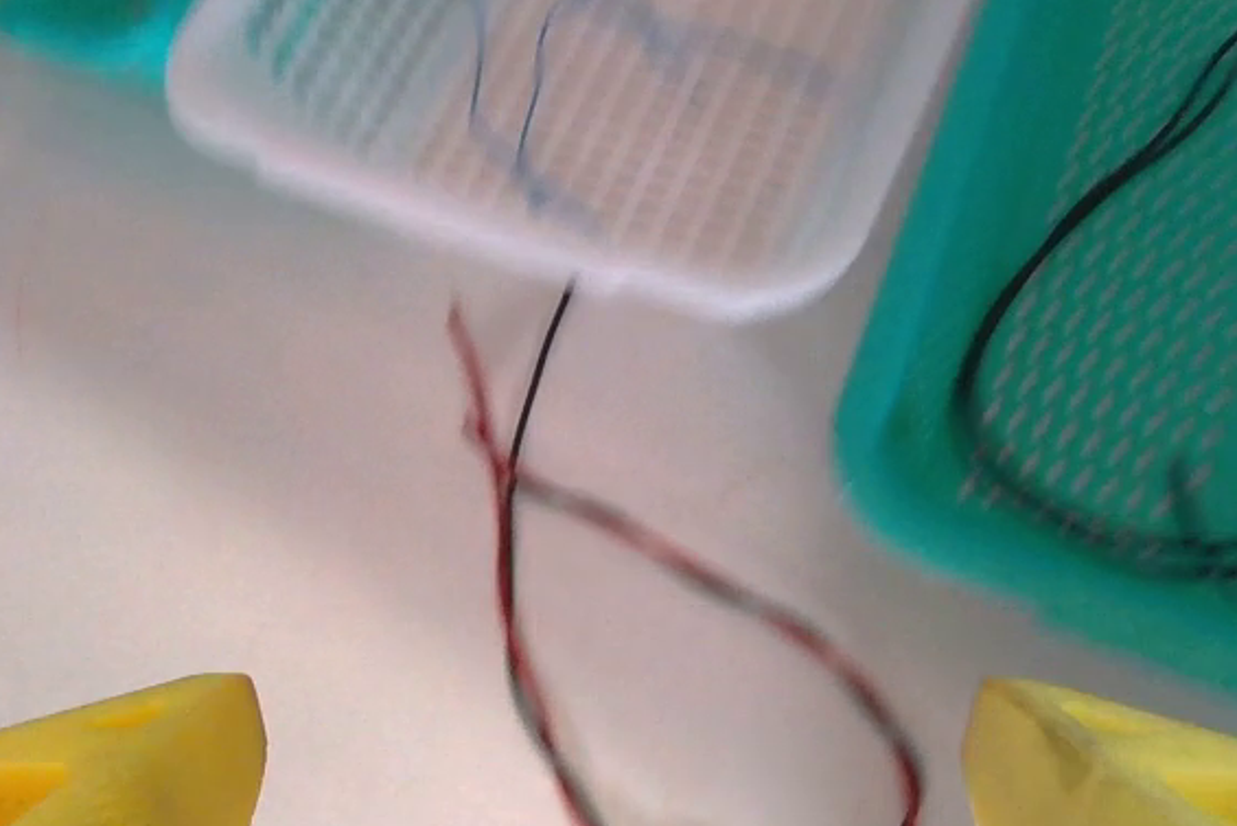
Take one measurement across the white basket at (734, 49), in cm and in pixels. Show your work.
Real size ≈ 26.2 cm
Edge pixels: (169, 101), (927, 101)
Size in the image = 927 - 169 = 758 px
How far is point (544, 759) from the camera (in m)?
0.318
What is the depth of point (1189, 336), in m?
0.317
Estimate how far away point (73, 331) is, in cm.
42.1
